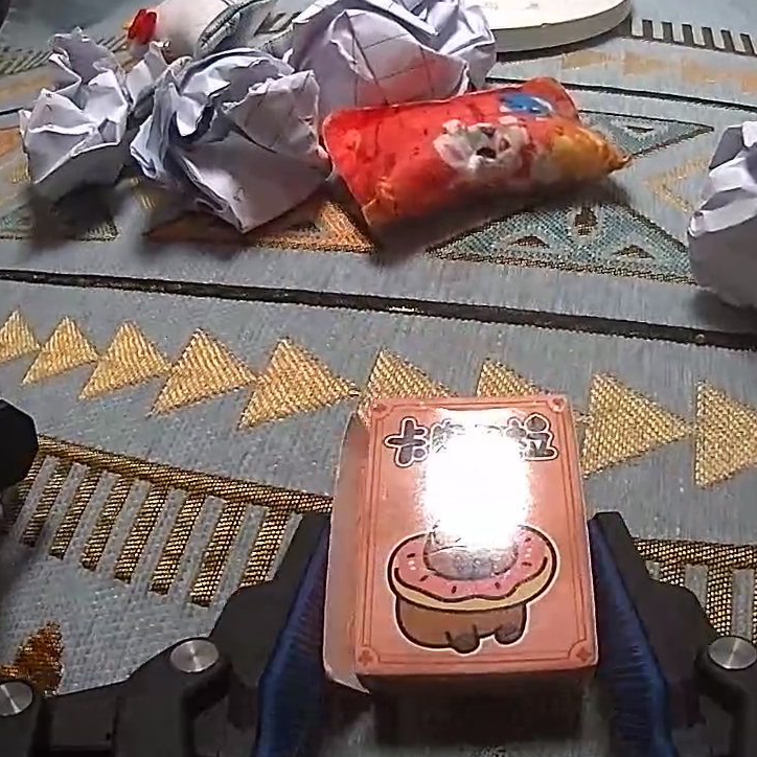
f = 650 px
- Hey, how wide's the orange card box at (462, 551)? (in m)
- 0.044 m
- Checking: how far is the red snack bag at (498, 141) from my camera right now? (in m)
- 0.179 m
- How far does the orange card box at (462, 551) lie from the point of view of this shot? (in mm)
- 106 mm
